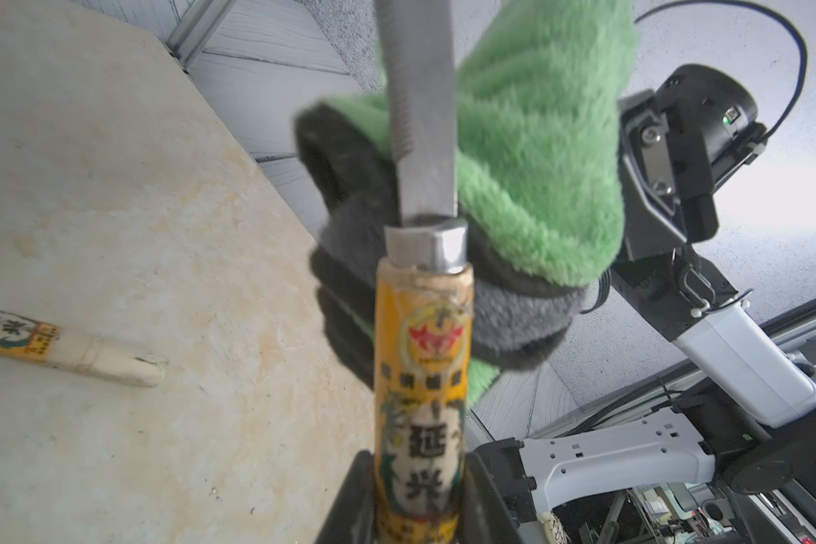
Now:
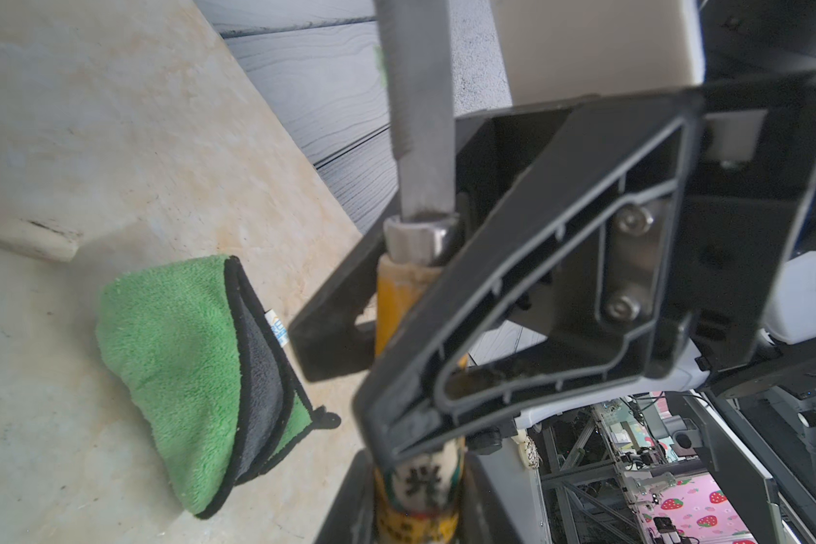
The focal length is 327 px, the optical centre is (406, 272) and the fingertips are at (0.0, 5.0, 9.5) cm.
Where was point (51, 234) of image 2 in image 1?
[148, 365]
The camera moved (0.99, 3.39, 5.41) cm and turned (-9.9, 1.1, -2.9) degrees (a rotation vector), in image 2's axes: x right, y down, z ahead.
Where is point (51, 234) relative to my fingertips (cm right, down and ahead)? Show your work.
Same point in image 1: (148, 365)
Lens distortion: small
Corrected for the turn = (148, 365) rotated by (9.9, -1.1, 2.9) degrees = (143, 294)
Parallax in x = 143 − 51 = 92 px
Pixels from centre = 143 − 406 = -263 px
Depth = (focal length × move right − pixels from centre × move ahead) ÷ parallax = (327 × 0.99 − (-263) × 5.41) ÷ 92 = (323.73 − (-1422.83)) ÷ 92 = 1746.56 ÷ 92 = 19.0 cm
Right of the camera = (x − centre x) × depth ÷ focal length = (51 − 406) × 19.0 ÷ 327 = -20.6 cm
Down from the camera = (y − centre y) × depth ÷ focal length = (234 − 272) × 19.0 ÷ 327 = -2.2 cm
From the fingertips = (right, down, depth) − fingertips = (-20.6, -2.2, 19.0) − (0.0, 5.0, 9.5) = (-20.6, -7.2, 9.5) cm
Between the fingers? no
